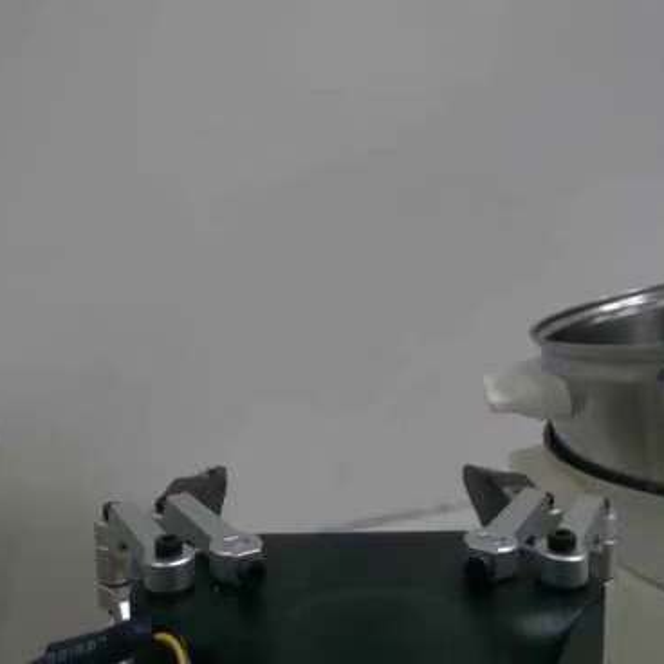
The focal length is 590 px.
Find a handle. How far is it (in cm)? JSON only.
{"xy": [529, 392], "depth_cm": 34.6}
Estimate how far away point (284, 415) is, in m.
0.68
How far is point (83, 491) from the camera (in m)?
0.70
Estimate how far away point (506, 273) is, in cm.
64.0
